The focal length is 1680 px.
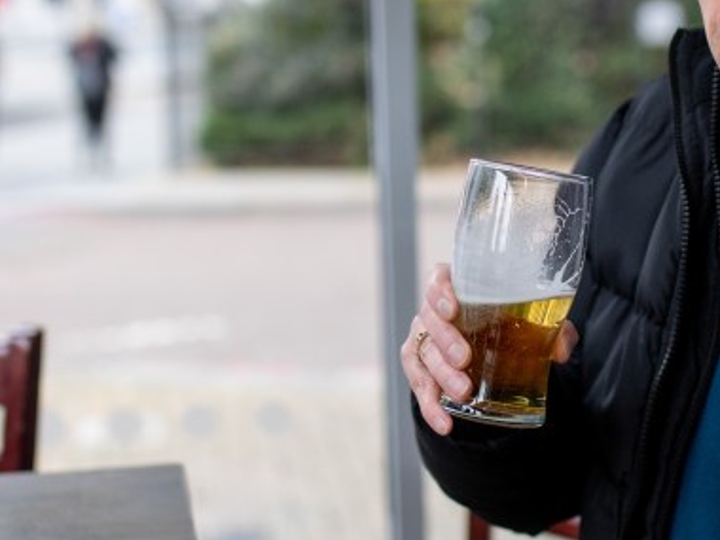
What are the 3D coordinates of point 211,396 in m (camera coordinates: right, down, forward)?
(-0.49, 0.42, 5.62)

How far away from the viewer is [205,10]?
19.2 ft

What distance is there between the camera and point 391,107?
298 centimetres

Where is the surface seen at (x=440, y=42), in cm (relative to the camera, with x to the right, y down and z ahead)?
(36, -101, 745)

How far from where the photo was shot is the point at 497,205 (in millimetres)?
1411

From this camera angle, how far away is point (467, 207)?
1430 millimetres

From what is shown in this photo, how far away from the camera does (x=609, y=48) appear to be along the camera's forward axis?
24.9 ft

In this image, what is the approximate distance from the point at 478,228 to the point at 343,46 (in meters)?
5.55

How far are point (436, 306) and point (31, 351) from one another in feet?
3.28

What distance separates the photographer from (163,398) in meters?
5.56

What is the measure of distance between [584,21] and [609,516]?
5982mm

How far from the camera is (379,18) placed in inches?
116

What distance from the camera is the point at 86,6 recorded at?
4.77 meters

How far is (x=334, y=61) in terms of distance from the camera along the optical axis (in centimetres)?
661

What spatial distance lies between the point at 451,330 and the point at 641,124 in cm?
44

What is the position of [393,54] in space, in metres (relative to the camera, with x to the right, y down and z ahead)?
(0.06, -0.38, 2.96)
